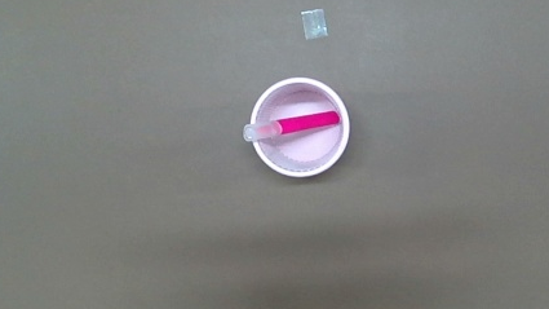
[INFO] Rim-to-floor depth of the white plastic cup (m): 0.085
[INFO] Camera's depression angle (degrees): 82
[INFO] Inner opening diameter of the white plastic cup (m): 0.083
